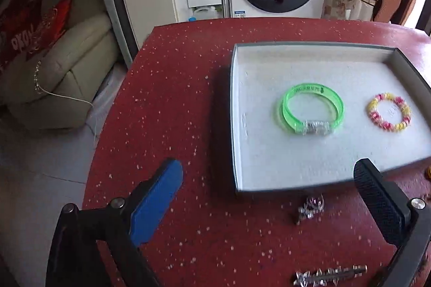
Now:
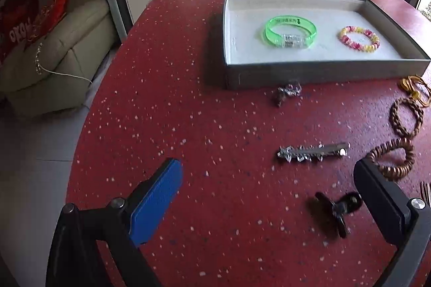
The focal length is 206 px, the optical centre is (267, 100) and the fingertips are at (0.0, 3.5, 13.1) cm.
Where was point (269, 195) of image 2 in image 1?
out of view
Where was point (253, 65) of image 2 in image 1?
[270, 190]
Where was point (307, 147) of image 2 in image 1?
[324, 272]
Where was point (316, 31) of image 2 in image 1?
[343, 109]
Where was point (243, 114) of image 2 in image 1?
[257, 233]
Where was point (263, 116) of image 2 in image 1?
[279, 236]
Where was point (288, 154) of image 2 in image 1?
[304, 280]
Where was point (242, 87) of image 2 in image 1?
[255, 199]
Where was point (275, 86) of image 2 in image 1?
[294, 196]
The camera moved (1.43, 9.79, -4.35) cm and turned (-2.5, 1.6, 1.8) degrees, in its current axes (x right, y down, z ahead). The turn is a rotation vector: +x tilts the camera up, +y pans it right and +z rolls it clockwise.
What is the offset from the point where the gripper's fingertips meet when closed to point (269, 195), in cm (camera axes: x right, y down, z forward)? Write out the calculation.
In image 1: out of view, so can't triangulate
Depth ~ 15.2 cm
Right of the camera ~ 0.1 cm
Down from the camera ~ 7.6 cm
From the fingertips = (right, down, depth) - fingertips = (0.1, 7.6, 15.2) - (0.0, 3.5, 13.1) = (0.1, 4.1, 2.1) cm
Is that point where the fingertips would close? no
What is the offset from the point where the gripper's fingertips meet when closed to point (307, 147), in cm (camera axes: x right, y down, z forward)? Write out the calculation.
In image 1: (324, 272)
Lens distortion: too large to triangulate
Depth ~ 17.4 cm
Right of the camera ~ 3.5 cm
Down from the camera ~ 4.2 cm
From the fingertips = (right, down, depth) - fingertips = (3.5, 4.2, 17.4) - (0.0, 3.5, 13.1) = (3.5, 0.7, 4.3) cm
Is that point where the fingertips would close? no
